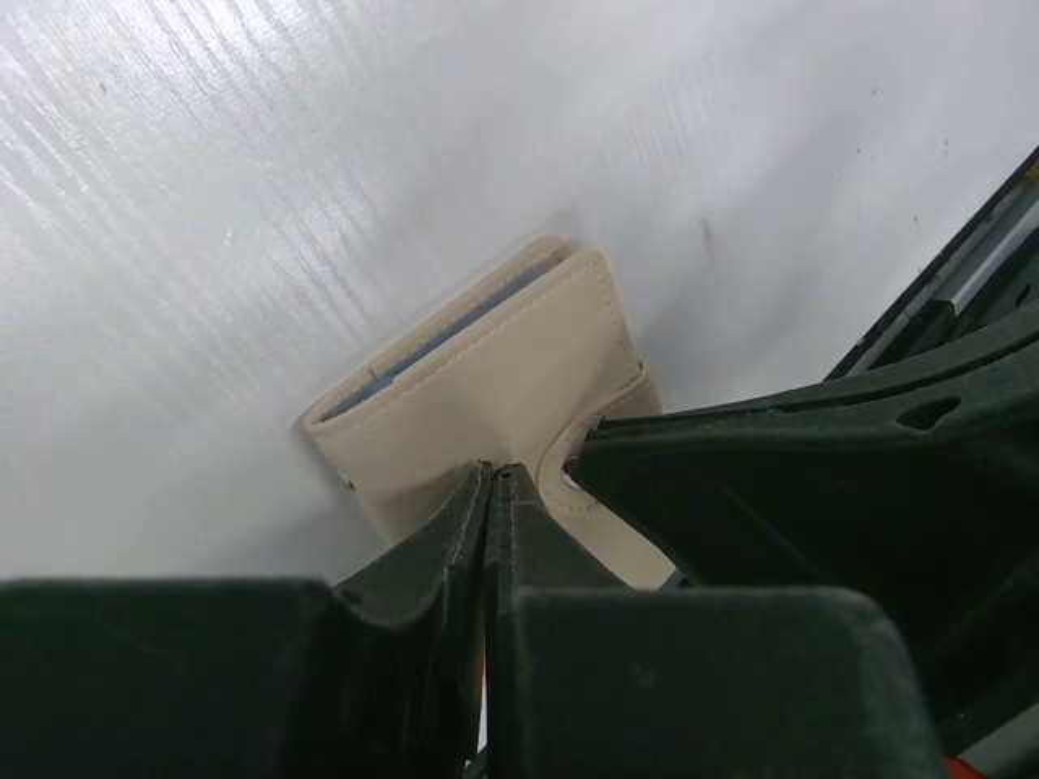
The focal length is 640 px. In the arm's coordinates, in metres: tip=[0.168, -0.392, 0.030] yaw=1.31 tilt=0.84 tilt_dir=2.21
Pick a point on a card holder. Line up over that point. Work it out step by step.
Card holder: at (517, 369)
Spot straight below the gripper: (464, 459)
Gap right in the picture ~ 0.010 m
Gap up in the picture ~ 0.023 m
Picture right, in the arm's axes = (cos(yaw), sin(yaw)) = (cos(1.31), sin(1.31)) = (0.258, 0.966)
Picture up, in the arm's axes = (-sin(yaw), cos(yaw)) = (-0.966, 0.258)
Move = gap right * picture right + gap up * picture up = 0.010 * (0.258, 0.966) + 0.023 * (-0.966, 0.258) = (-0.020, 0.016) m
Target = tip + move = (0.168, -0.392) + (-0.020, 0.016) = (0.148, -0.376) m
Length of the move = sqrt((-0.020)**2 + 0.016**2) = 0.026 m
Lined up already (within 0.02 m)? 0.026 >= 0.02, so no
